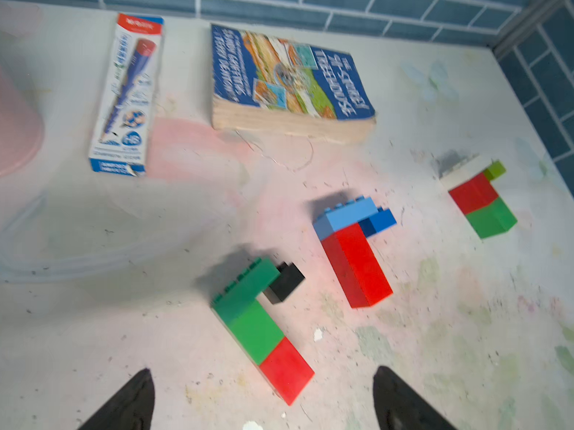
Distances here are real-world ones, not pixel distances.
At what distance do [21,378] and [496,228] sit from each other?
1.698 feet

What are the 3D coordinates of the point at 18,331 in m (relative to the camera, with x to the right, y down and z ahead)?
(-0.210, 0.085, 0.167)

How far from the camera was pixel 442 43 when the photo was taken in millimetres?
572

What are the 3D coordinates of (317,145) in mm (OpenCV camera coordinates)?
(37, -83, 332)

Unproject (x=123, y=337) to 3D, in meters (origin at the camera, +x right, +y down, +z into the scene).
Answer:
(-0.138, 0.096, 0.189)

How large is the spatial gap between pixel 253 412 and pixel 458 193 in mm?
367

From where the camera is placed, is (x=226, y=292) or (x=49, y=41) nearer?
(x=226, y=292)

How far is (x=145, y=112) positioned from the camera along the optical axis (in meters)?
0.249

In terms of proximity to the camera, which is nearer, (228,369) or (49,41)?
(228,369)

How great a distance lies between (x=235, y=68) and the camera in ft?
0.950

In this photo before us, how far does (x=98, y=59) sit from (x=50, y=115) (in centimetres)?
8.5

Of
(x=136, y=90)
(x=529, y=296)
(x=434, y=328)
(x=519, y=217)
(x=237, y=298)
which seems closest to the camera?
(x=237, y=298)

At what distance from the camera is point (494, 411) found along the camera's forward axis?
0.285 meters

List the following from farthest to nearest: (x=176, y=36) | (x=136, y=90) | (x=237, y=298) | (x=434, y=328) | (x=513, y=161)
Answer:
(x=513, y=161) → (x=176, y=36) → (x=434, y=328) → (x=136, y=90) → (x=237, y=298)

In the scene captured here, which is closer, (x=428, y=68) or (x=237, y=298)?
(x=237, y=298)

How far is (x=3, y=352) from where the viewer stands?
0.525ft

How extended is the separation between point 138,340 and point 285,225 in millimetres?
173

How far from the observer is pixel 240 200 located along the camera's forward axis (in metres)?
0.268

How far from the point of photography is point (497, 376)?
0.302m

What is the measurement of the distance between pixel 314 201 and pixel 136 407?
0.829 ft

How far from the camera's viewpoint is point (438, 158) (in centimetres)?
40.2

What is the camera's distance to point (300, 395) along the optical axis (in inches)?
8.68

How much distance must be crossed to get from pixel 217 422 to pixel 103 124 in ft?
0.913
